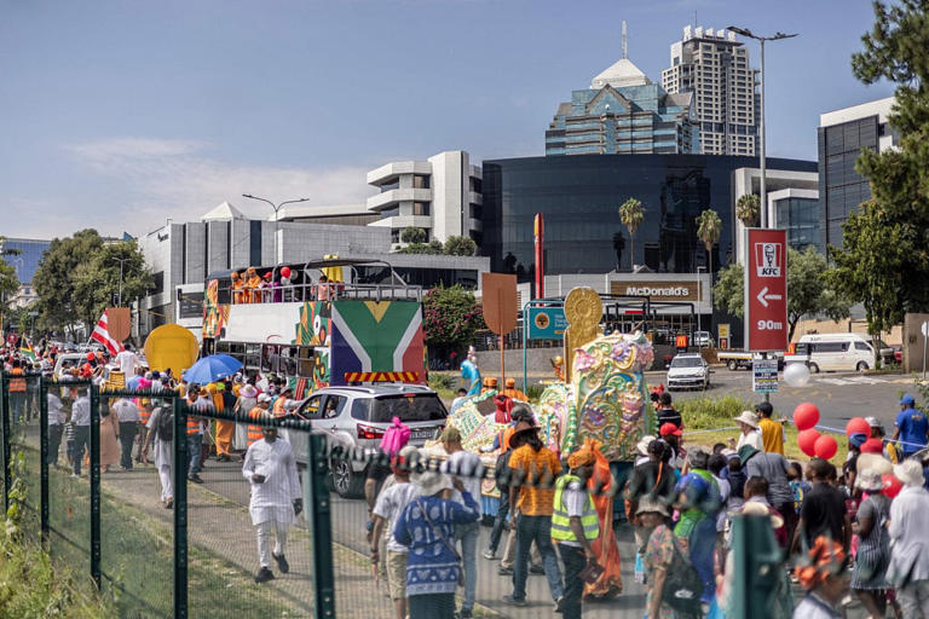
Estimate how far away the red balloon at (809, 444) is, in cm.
1105.5
